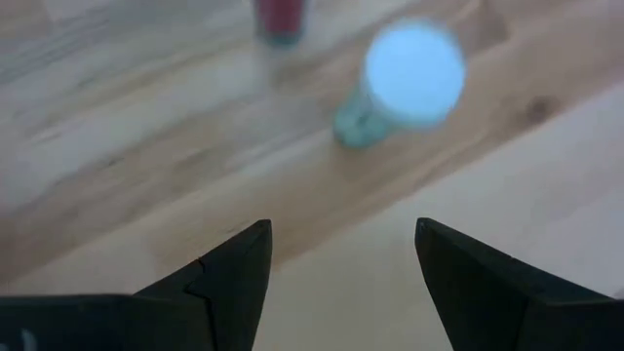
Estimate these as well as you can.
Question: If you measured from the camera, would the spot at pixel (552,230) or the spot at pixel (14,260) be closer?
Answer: Pretty sure it's the spot at pixel (14,260).

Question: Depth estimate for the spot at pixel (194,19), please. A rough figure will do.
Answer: Approximately 14 centimeters.

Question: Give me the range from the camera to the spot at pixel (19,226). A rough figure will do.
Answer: Approximately 12 centimeters.

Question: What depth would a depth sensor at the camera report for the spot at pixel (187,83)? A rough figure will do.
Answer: Around 13 centimeters.

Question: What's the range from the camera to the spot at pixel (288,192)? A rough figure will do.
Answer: Maybe 14 centimeters.

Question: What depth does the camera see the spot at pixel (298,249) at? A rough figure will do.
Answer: About 13 centimeters from the camera.

